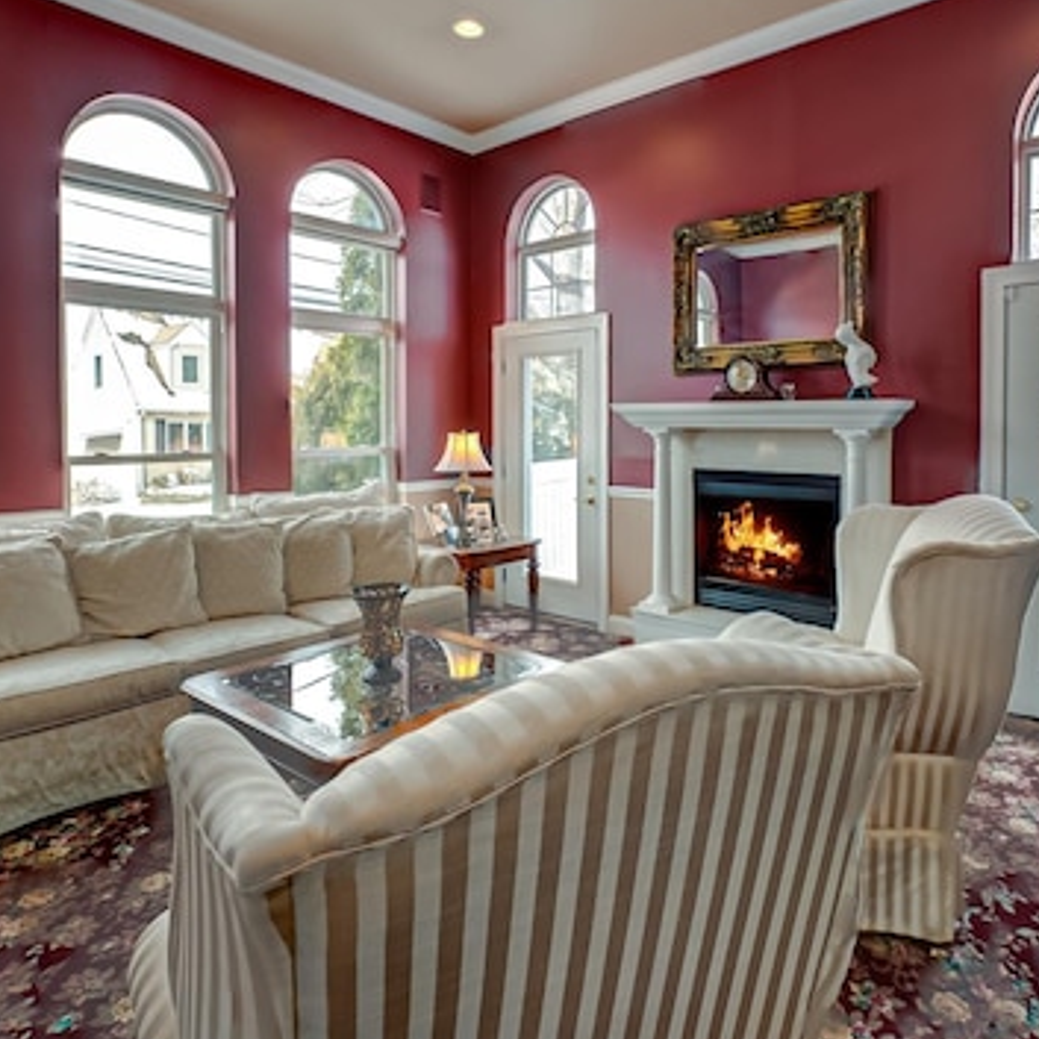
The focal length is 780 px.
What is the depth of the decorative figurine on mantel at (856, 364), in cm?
384.0
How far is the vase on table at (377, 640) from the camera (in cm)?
266.8
